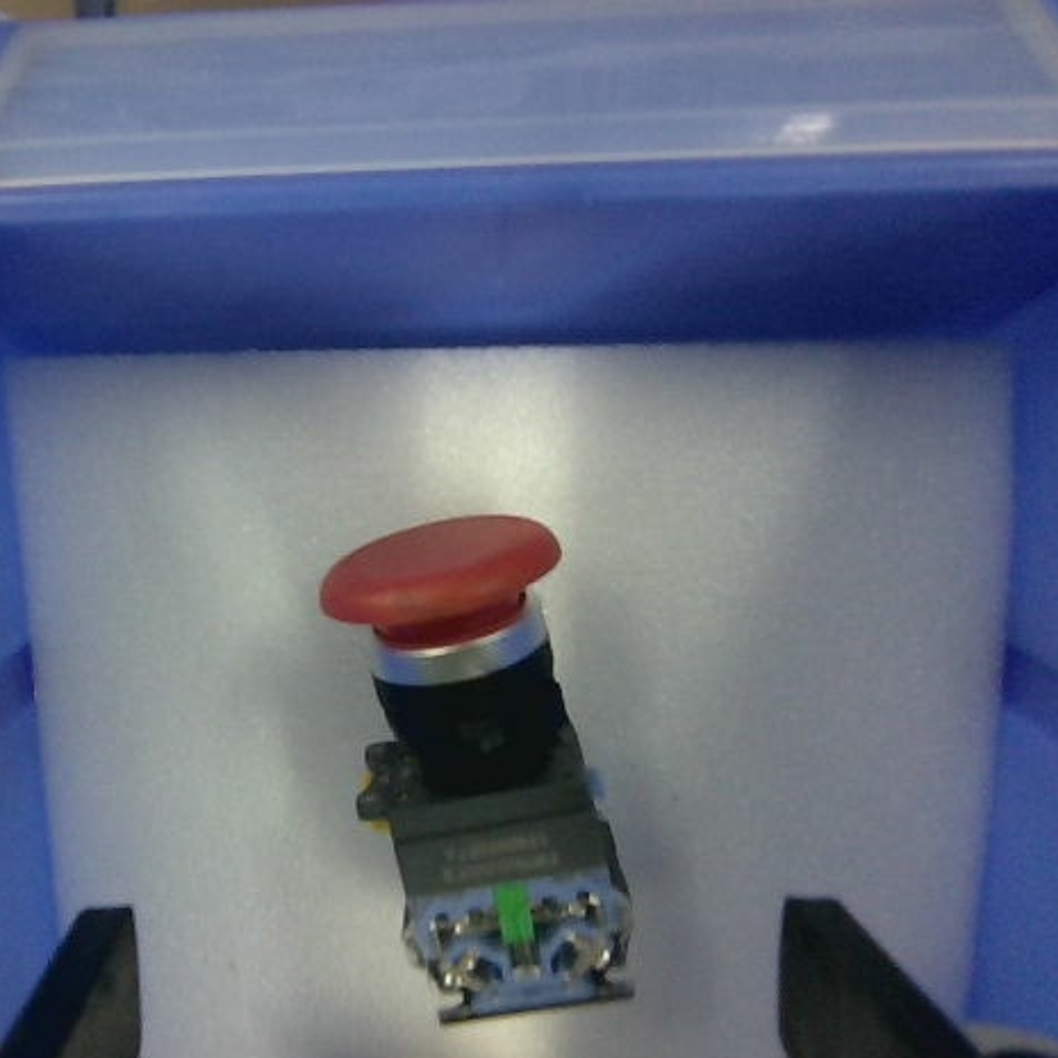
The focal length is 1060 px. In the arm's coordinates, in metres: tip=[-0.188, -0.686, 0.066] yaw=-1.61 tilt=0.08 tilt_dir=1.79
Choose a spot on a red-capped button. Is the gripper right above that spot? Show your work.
Red-capped button: pixel (472, 713)
Spot straight below the gripper: (454, 874)
Gap right in the picture ≈ 0.003 m
Gap up in the picture ≈ 0.028 m
Picture right, in the arm's axes = (cos(yaw), sin(yaw)) = (cos(-1.61), sin(-1.61)) = (-0.039, -0.999)
Picture up, in the arm's axes = (-sin(yaw), cos(yaw)) = (0.999, -0.039)
Move = gap right × picture right + gap up × picture up = 0.003 × (-0.039, -0.999) + 0.028 × (0.999, -0.039) = (0.028, -0.004) m
New position = tip + move = (-0.188, -0.686) + (0.028, -0.004) = (-0.160, -0.690) m
Distance to move = √(0.028² + (-0.004)²) = 0.028 m
Lined up (within 0.02 m)? 0.028 ≥ 0.02, so no
